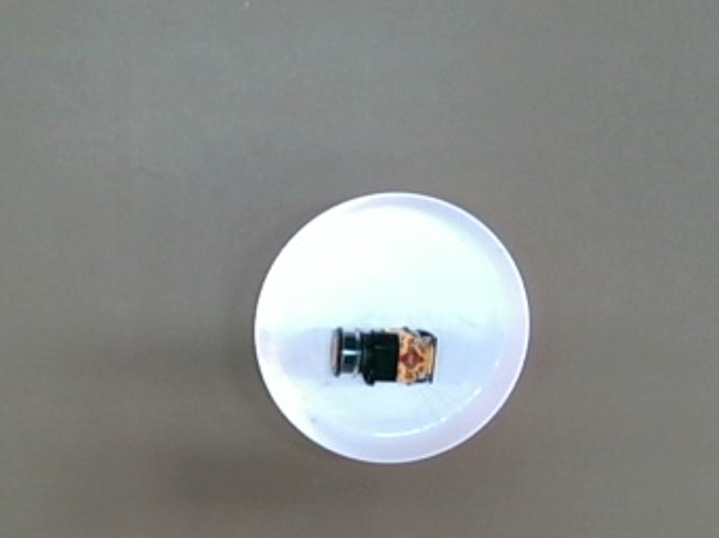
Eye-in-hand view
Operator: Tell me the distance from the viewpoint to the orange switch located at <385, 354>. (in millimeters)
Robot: 546 millimetres
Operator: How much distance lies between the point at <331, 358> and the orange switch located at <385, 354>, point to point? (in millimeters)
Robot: 45 millimetres
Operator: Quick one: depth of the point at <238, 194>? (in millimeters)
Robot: 556 millimetres
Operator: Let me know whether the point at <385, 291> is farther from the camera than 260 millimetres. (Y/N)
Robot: Y
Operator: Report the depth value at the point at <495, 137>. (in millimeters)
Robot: 573 millimetres
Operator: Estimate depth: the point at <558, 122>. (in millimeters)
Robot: 577 millimetres
